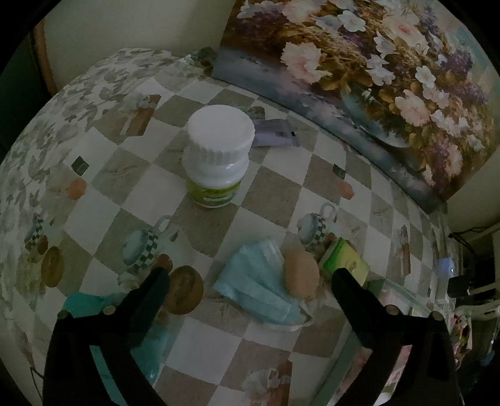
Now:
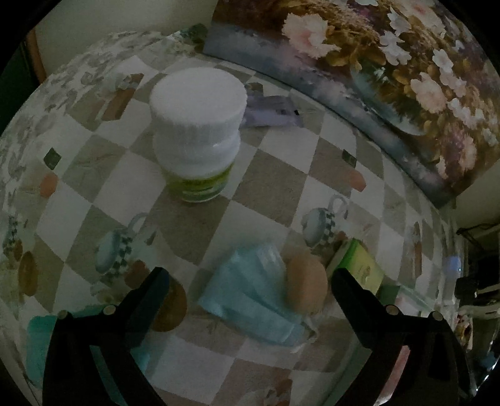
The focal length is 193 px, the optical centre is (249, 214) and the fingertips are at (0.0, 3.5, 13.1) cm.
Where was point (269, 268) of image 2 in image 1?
[270, 259]
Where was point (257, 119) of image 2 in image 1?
[260, 140]
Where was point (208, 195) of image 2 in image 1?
[222, 202]
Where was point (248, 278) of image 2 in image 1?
[254, 267]
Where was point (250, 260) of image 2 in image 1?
[255, 253]
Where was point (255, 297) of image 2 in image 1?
[260, 282]
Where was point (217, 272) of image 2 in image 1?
[229, 263]
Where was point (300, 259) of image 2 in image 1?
[295, 253]
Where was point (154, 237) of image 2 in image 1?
[177, 235]
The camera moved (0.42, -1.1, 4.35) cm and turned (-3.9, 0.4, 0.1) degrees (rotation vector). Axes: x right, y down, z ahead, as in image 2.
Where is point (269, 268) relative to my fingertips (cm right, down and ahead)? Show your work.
In image 1: (270, 259)
Lens distortion: small
With the camera's turn undone = (270, 259) rotated by (3.9, -0.4, -0.1) degrees = (268, 245)
Disparity in y = 245 - 268 = -23 px
Pixels from centre = 245 - 214 = 31 px
Depth = (focal length * move down - pixels from centre * move ahead) / disparity = (193 * (-1.1) - 31 * 4.35) / (-23) = (-212.3 - 134.85) / (-23) = -347.15 / (-23) = 15.1 cm
Right of the camera ~ 1.6 cm
Down from the camera ~ 4.4 cm
From the fingertips = (right, down, depth) - fingertips = (1.6, 4.4, 15.1) - (0.0, 3.5, 13.1) = (1.6, 0.9, 2.0) cm
Would closing now pinch that exact spot? no
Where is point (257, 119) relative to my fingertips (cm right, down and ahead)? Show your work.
In image 1: (260, 140)
Lens distortion: small
With the camera's turn undone = (260, 140) rotated by (3.9, -0.4, -0.1) degrees = (259, 125)
Disparity in y = 125 - 119 = 6 px, too small to triangulate
Depth by eye ~ 19.6 cm
Right of the camera ~ 0.9 cm
Down from the camera ~ -10.6 cm
From the fingertips = (right, down, depth) - fingertips = (0.9, -10.6, 19.6) - (0.0, 3.5, 13.1) = (0.9, -14.1, 6.5) cm
Would closing now pinch that exact spot? no
